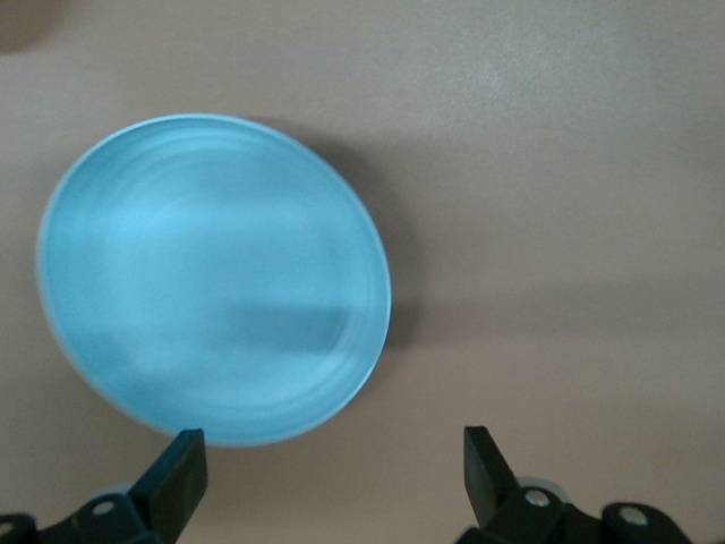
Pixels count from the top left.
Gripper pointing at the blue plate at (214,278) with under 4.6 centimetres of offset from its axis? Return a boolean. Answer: false
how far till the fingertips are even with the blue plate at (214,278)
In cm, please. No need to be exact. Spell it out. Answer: eleven centimetres
